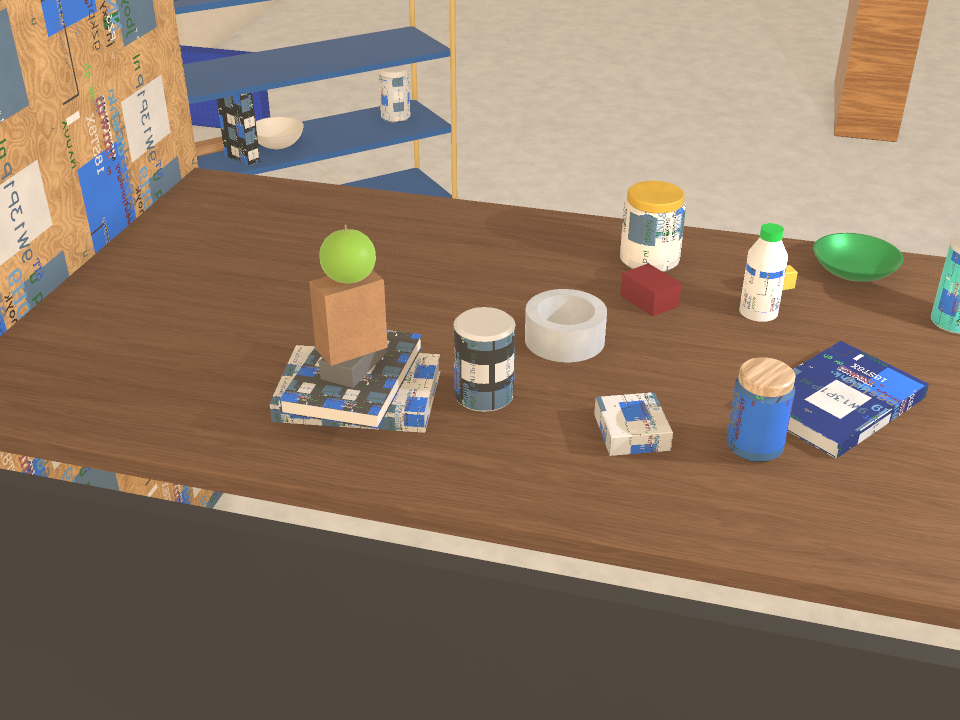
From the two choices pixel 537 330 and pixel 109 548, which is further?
pixel 537 330

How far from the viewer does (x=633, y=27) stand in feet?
15.821

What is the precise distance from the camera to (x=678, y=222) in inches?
63.42

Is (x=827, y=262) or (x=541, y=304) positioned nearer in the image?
(x=541, y=304)

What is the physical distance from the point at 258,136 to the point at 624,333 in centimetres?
144.8

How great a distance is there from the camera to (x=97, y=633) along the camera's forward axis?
45.75 inches

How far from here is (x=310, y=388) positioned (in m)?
1.323

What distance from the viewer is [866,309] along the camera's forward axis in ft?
5.138

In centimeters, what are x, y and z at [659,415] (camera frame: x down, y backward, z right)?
(6.5, -131.3, 21.1)

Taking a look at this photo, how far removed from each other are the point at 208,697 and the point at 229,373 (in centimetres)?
42.7

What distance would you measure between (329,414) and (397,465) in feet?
0.332

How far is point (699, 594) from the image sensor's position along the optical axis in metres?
2.043

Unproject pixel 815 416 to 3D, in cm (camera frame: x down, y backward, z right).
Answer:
(6.7, -132.2, 39.8)

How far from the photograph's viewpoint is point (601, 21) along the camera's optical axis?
16.049 feet

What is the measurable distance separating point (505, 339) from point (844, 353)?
45.6cm

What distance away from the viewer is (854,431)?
1298 millimetres

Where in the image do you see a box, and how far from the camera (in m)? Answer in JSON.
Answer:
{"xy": [633, 424], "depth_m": 1.298}

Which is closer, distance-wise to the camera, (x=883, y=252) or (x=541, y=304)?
(x=541, y=304)

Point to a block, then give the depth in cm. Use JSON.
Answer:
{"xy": [650, 289], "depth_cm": 153.6}
